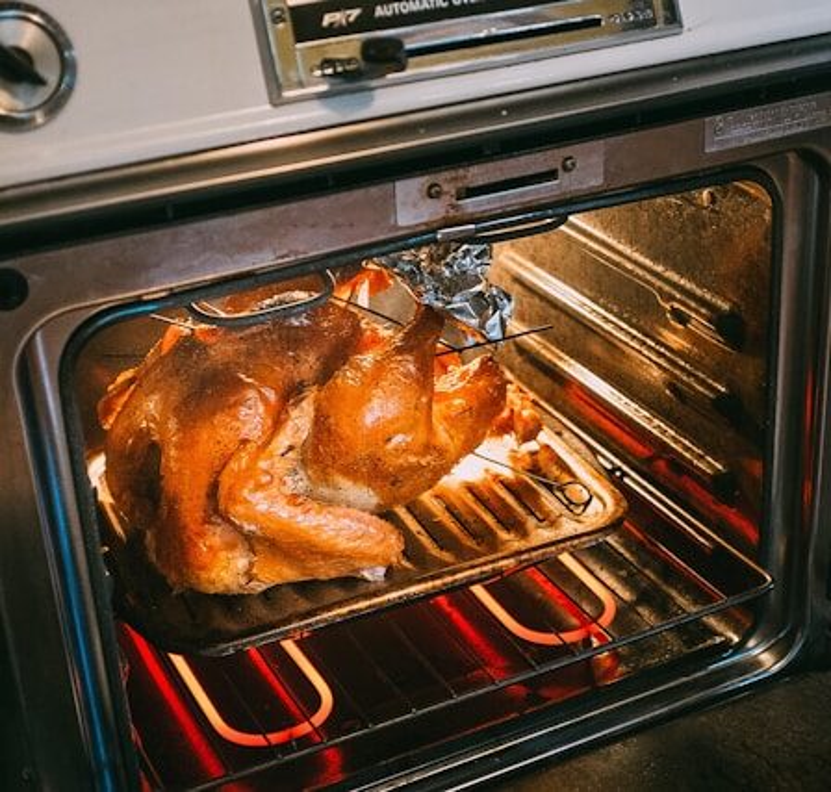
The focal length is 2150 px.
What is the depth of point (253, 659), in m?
1.72
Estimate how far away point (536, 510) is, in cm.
172.0
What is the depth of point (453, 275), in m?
1.64
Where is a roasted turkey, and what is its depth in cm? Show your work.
Location: (288, 444)
Edges: (110, 492), (503, 388)
Apparent size = sqrt((503 - 110)**2 + (492 - 388)**2) = 407 px
True size ~ 30.5 cm
Distance from the camera = focal length * true size / apparent size = 2150 * 30.5 / 407 = 161.1 cm
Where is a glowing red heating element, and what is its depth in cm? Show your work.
Location: (325, 690)
Edges: (203, 713), (611, 594)
Apparent size = sqrt((611 - 203)**2 + (713 - 594)**2) = 425 px
True size ~ 33.9 cm
Distance from the camera = focal length * true size / apparent size = 2150 * 33.9 / 425 = 171.5 cm
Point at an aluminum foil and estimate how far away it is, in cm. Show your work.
Location: (455, 284)
Edges: (379, 256), (509, 316)
Apparent size = sqrt((509 - 379)**2 + (316 - 256)**2) = 143 px
True size ~ 10.9 cm
Distance from the camera = focal length * true size / apparent size = 2150 * 10.9 / 143 = 163.9 cm
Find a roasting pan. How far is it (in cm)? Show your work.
Location: (431, 564)
Edges: (123, 616), (620, 494)
Apparent size = sqrt((620 - 123)**2 + (616 - 494)**2) = 512 px
True size ~ 39.6 cm
Distance from the camera = focal length * true size / apparent size = 2150 * 39.6 / 512 = 166.3 cm
